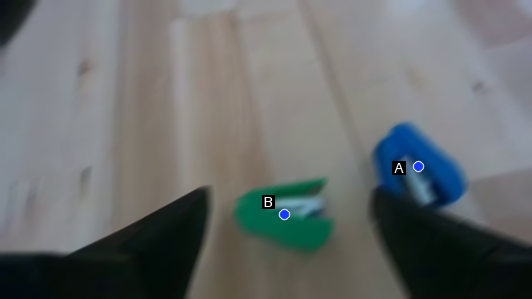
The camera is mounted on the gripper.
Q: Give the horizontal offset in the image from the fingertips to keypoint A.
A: Looks like 5.4 centimeters right.
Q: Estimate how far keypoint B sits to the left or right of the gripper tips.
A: 0.3 centimeters left, more or less.
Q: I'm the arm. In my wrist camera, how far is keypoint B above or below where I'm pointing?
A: Should be 0.5 centimeters down.
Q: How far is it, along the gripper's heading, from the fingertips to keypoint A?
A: About 0.9 centimeters, forward only.
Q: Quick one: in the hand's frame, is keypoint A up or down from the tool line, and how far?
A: Jog 1.1 centimeters up.
